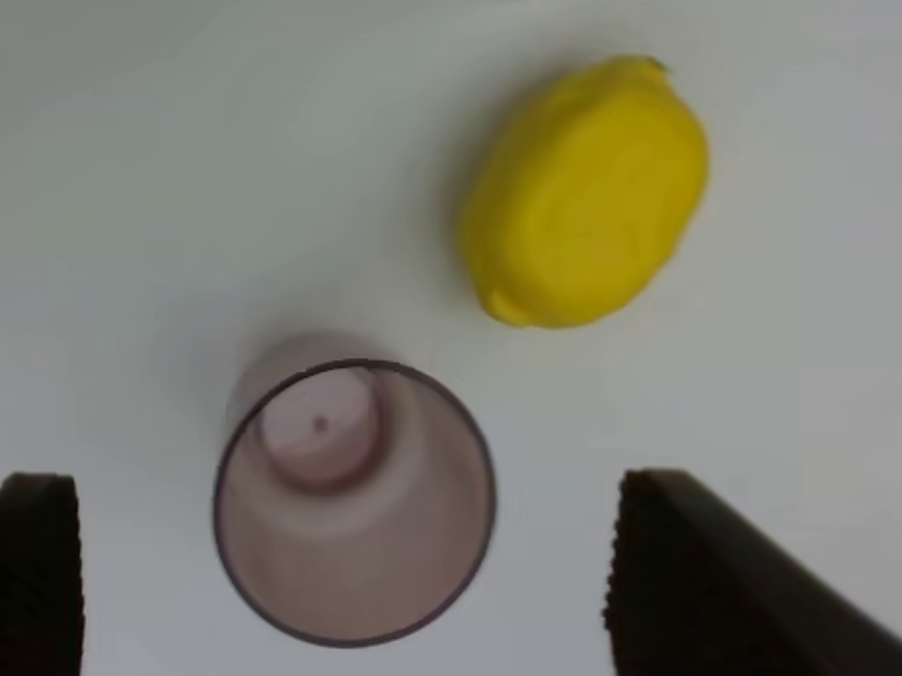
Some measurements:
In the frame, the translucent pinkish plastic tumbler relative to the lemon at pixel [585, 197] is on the left.
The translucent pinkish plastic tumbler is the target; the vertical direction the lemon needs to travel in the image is down.
